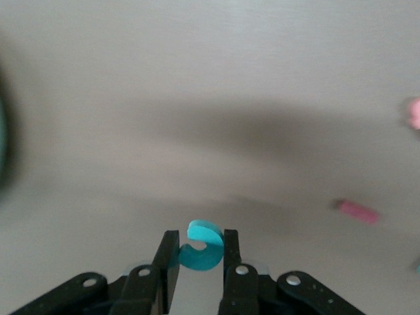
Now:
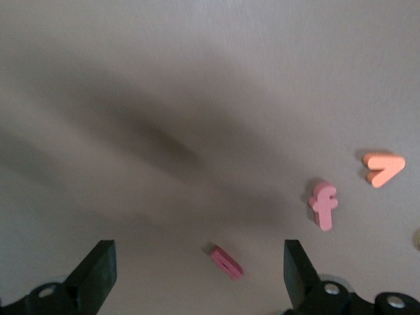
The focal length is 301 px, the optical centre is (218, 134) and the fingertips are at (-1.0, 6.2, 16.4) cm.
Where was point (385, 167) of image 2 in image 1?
out of view
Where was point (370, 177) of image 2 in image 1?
out of view
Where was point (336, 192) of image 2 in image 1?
out of view
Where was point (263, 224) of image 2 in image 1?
[374, 163]
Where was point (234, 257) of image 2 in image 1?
[363, 203]
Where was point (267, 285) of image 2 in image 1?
[411, 219]
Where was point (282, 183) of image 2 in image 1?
[373, 117]
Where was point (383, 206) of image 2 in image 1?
out of view
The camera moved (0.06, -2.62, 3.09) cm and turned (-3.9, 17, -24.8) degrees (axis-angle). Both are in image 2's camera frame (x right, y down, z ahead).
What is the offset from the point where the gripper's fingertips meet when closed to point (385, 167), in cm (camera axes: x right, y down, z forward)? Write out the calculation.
In image 1: out of view, so can't triangulate
Depth by eye ≈ 19.4 cm
Right of the camera ≈ 10.9 cm
Down from the camera ≈ 2.2 cm
From the fingertips = (right, down, depth) − fingertips = (10.9, 2.2, 19.4) − (-1.0, 6.2, 16.4) = (11.9, -4.0, 3.0) cm
Would closing now pinch that exact spot? no
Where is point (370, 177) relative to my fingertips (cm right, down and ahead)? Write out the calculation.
In image 1: out of view, so can't triangulate
Depth by eye ≈ 19.9 cm
Right of the camera = (x − centre x) × depth ÷ focal length = (370 − 218) × 19.9 ÷ 301 = 10.0 cm
Down from the camera = (y − centre y) × depth ÷ focal length = (177 − 134) × 19.9 ÷ 301 = 2.8 cm
From the fingertips = (right, down, depth) − fingertips = (10.0, 2.8, 19.9) − (-1.0, 6.2, 16.4) = (11.0, -3.4, 3.5) cm
Would closing now pinch that exact spot? no
